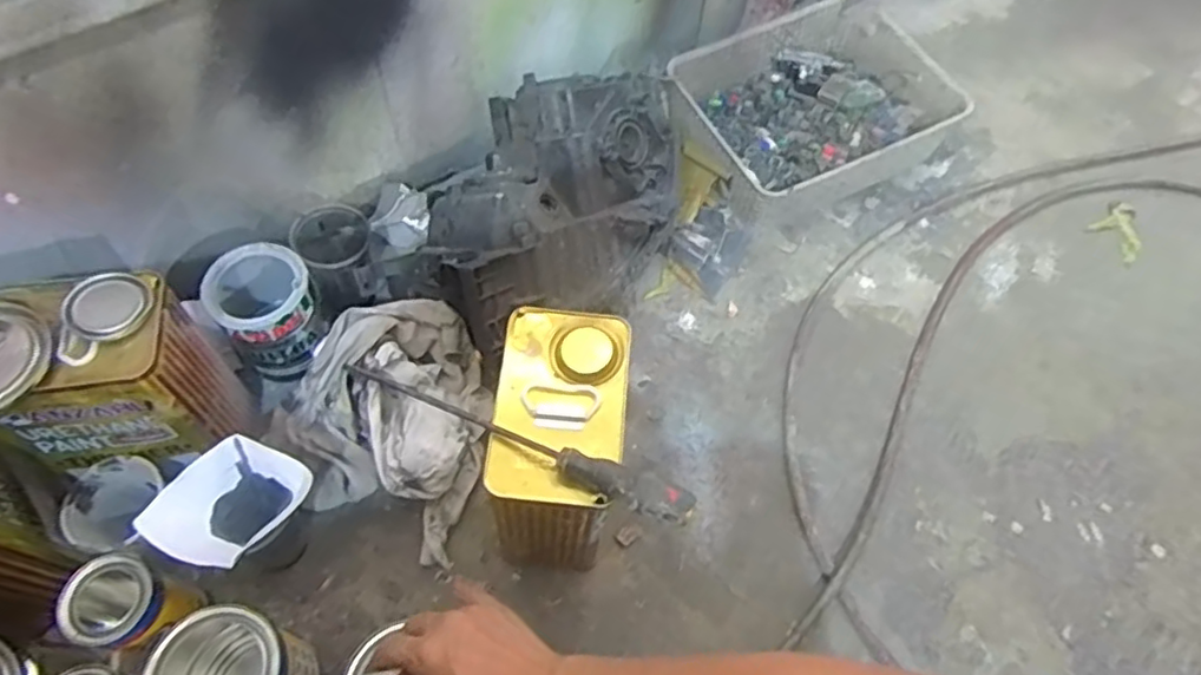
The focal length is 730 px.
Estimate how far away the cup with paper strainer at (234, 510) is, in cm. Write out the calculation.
Edge pixels: (174, 560), (287, 453)
True size parallel to the image plane ≈ 14.7 cm
Size in the image = √((287 - 174)² + (560 - 453)²) = 156 px
Distance = focal length · true size / size in the image = 730 · 14.7 / 156 = 68.8 cm
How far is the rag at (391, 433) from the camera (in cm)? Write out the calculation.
Edge pixels: (422, 299), (424, 567)
True size parallel to the image plane ≈ 28.9 cm
Size in the image = √((424 - 422)² + (567 - 299)²) = 268 px
Distance = focal length · true size / size in the image = 730 · 28.9 / 268 = 78.7 cm
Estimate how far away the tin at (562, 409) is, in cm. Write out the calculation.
Edge pixels: (577, 311), (537, 564)
True size parallel to the image plane ≈ 24.4 cm
Size in the image = √((577 - 537)² + (564 - 311)²) = 256 px
Distance = focal length · true size / size in the image = 730 · 24.4 / 256 = 69.6 cm
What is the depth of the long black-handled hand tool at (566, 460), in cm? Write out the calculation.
Edge pixels: (350, 373), (696, 502)
True size parallel to the image plane ≈ 28.6 cm
Size in the image = √((696 - 350)² + (502 - 373)²) = 369 px
Distance = focal length · true size / size in the image = 730 · 28.6 / 369 = 56.6 cm
